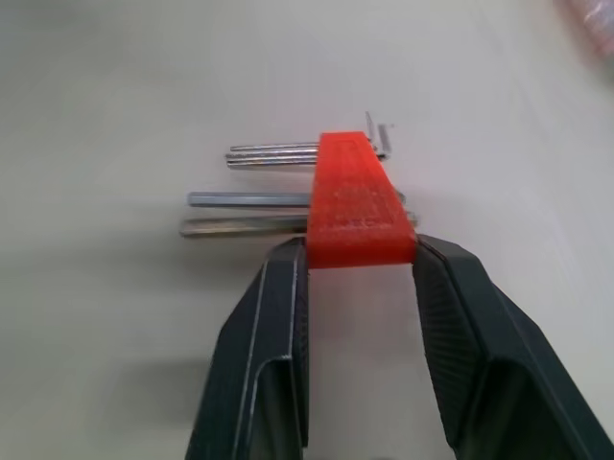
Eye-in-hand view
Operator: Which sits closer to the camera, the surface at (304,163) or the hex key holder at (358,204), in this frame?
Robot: That would be the hex key holder at (358,204).
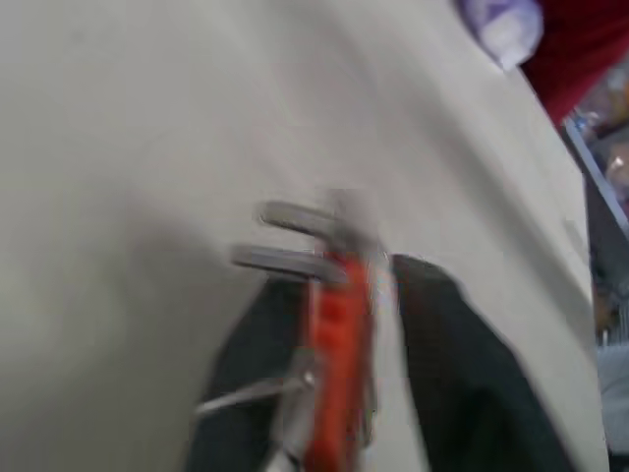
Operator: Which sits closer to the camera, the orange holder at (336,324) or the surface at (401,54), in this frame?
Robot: That would be the orange holder at (336,324).
